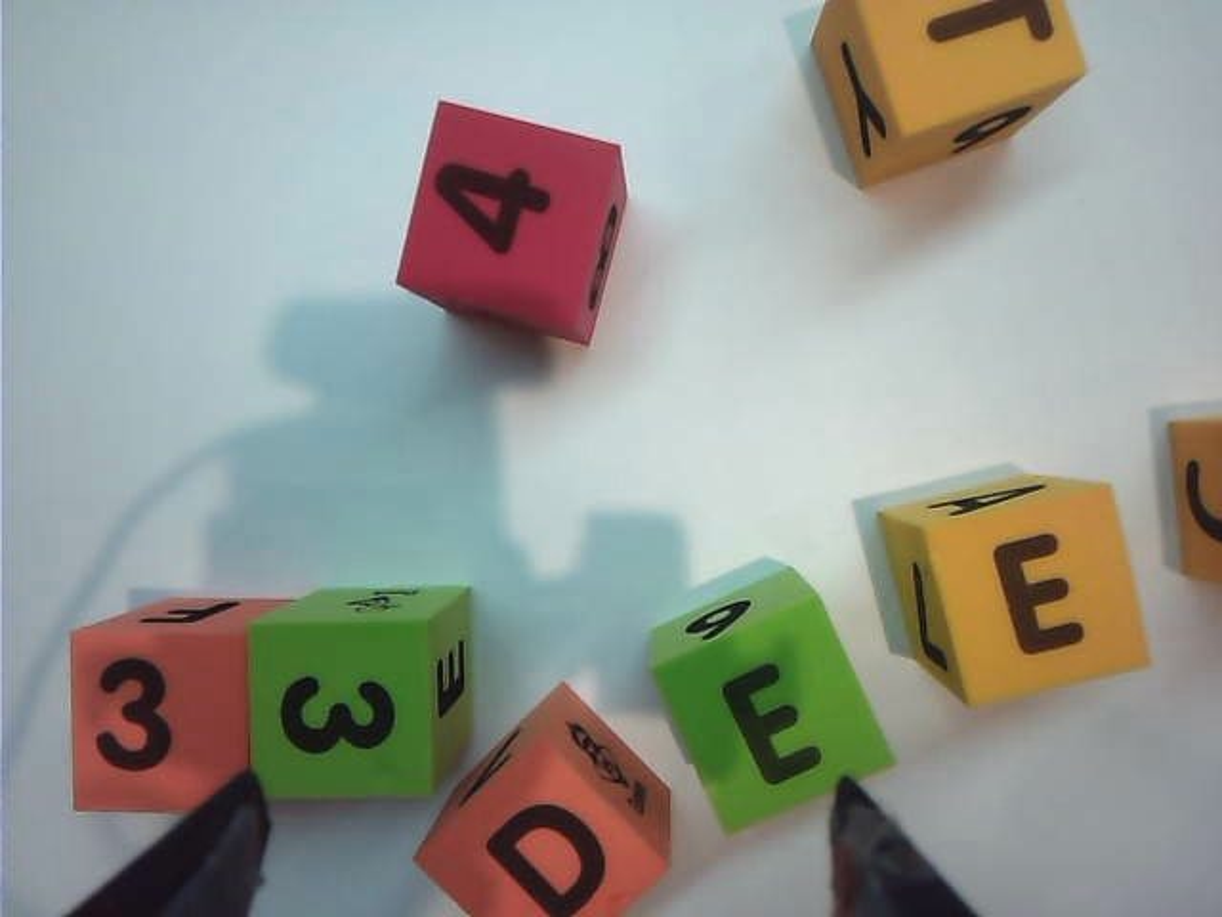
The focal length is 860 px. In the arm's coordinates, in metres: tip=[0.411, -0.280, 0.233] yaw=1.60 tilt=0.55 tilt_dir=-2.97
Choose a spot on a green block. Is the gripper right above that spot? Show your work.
Green block: pixel (753, 669)
Going straight down, the gripper lands at: (644, 596)
Gap right in the image ≈ 0.033 m
Gap up in the image ≈ -0.013 m
Image right, in the arm's axes = (cos(yaw), sin(yaw)) = (cos(1.60), sin(1.60)) = (-0.029, 1.000)
Image up, in the arm's axes = (-sin(yaw), cos(yaw)) = (-1.000, -0.029)
Move = gap right × image right + gap up × image up = 0.033 × (-0.029, 1.000) + (-0.013) × (-1.000, -0.029) = (0.012, 0.033) m
Goal = tip + move = (0.411, -0.280) + (0.012, 0.033) = (0.423, -0.247) m
Length of the move = √(0.012² + 0.033²) = 0.035 m
Lined up (within 0.02 m)? 0.035 ≥ 0.02, so no
